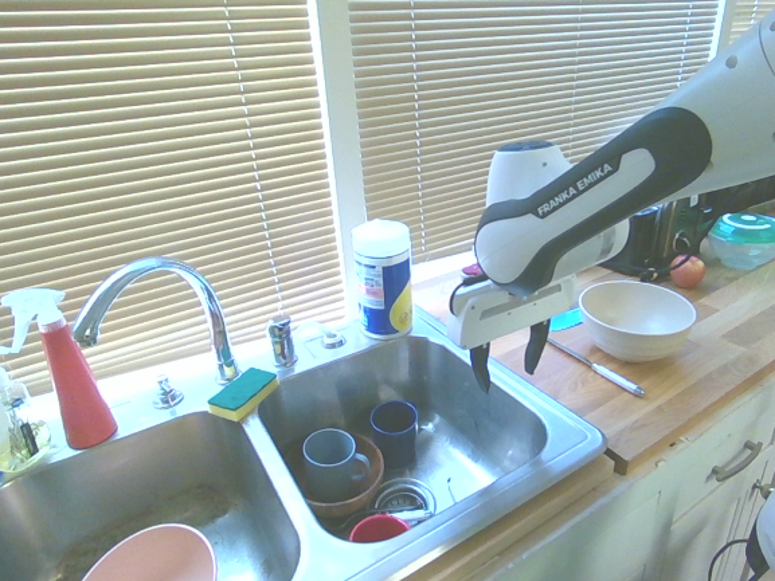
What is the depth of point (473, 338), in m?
0.689
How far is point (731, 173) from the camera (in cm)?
39.7
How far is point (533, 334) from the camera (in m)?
0.768
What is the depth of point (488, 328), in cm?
69.5
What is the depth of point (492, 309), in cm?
69.0
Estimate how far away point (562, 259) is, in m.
0.513
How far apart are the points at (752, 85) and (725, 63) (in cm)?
3.0
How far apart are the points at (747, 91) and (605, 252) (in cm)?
22.6
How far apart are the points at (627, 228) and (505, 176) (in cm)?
14.6
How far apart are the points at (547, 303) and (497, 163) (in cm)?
22.4
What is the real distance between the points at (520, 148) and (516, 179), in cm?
3.6
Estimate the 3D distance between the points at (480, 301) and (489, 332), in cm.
5.5
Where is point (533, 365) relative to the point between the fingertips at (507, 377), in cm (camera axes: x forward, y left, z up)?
0.3, -4.0, 1.7
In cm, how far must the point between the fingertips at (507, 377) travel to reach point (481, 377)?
5.6
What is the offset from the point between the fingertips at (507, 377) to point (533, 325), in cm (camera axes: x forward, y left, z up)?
-1.9, -3.5, 7.9
